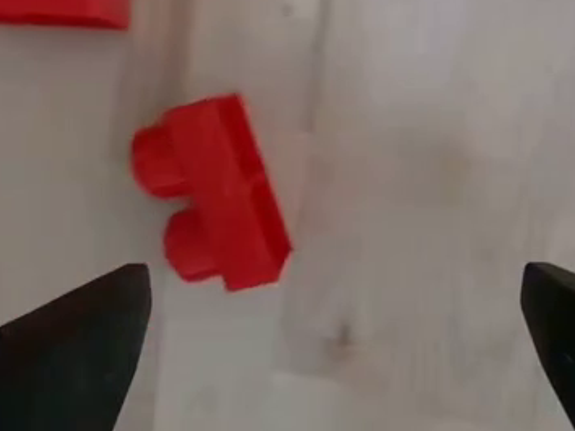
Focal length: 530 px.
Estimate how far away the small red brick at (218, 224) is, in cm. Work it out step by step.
True span ≈ 6.2 cm
Edges: (178, 108), (240, 288)
Span in the image = √((240 - 178)² + (288 - 108)²) = 190 px
Distance from the camera = focal length × true span / span in the image = 530 × 6.2 / 190 = 17.3 cm
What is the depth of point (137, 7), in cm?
18.6
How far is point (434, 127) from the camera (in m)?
0.191
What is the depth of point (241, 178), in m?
0.168
